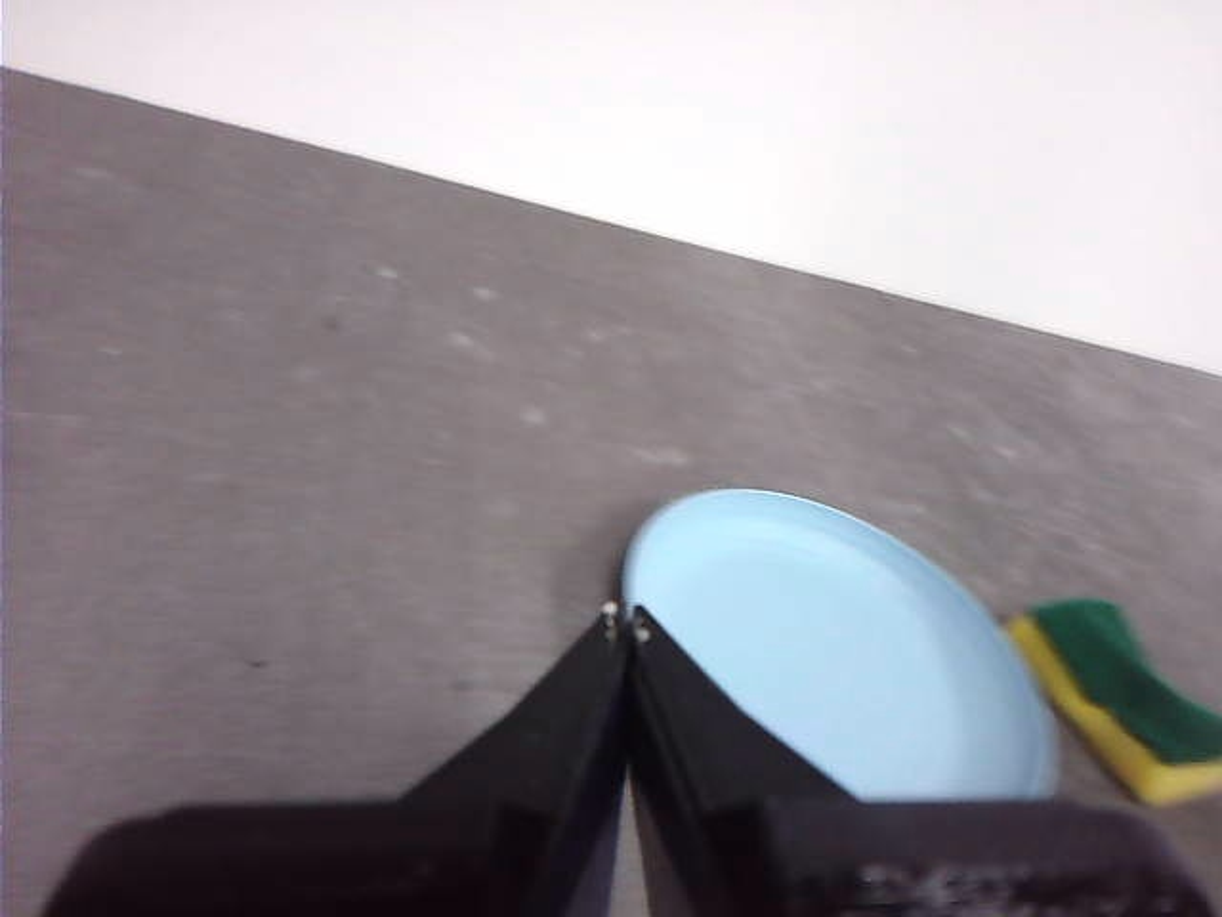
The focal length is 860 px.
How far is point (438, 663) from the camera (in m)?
0.336
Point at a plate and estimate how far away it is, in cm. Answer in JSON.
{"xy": [837, 658], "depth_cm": 40.9}
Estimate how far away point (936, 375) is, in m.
0.756
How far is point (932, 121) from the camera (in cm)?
79.0
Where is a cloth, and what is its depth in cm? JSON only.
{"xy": [1125, 694], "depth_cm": 43.0}
